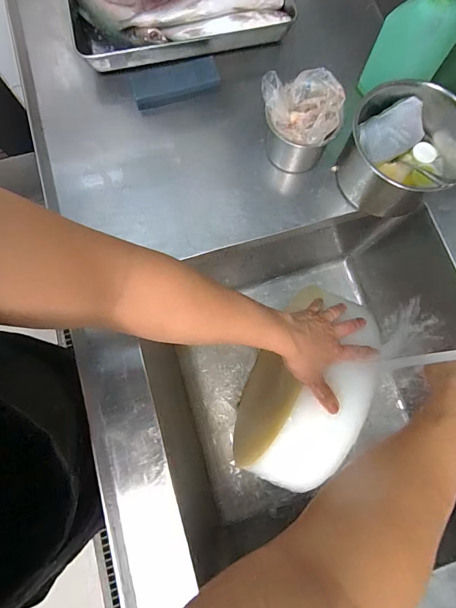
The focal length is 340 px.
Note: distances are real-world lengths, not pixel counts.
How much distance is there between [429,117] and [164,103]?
441 millimetres

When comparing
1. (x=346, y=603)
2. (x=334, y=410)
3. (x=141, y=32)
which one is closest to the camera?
(x=346, y=603)

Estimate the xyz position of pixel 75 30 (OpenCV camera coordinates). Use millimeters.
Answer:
(-278, -496, 595)

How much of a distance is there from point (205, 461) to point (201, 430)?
66 millimetres

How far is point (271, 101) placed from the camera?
0.475 meters

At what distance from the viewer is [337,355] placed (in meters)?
0.490

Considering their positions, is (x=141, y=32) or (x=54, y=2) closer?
(x=141, y=32)

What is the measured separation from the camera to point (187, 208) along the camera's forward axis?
0.563m

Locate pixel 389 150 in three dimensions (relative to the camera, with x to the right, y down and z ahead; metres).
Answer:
(0.254, -0.242, 0.518)

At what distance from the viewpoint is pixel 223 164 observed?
0.582 metres

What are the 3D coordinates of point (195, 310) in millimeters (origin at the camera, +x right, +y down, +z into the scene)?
(-32, 5, 339)

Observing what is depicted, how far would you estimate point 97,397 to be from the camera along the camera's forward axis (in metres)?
0.502

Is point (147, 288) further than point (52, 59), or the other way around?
point (52, 59)

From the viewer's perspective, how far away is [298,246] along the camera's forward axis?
3.018 ft

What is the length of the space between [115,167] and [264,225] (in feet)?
0.893

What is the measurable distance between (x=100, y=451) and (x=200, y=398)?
14.45 inches

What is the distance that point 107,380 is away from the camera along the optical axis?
50.7 centimetres

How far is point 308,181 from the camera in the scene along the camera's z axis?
56.4 centimetres

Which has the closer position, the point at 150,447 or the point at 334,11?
the point at 150,447

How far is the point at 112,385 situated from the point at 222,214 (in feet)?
1.025

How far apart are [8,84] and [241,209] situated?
2.399 feet

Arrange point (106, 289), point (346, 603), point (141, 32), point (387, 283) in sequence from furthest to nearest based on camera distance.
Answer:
point (387, 283) → point (141, 32) → point (106, 289) → point (346, 603)

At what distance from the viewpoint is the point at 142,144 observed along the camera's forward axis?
0.581m
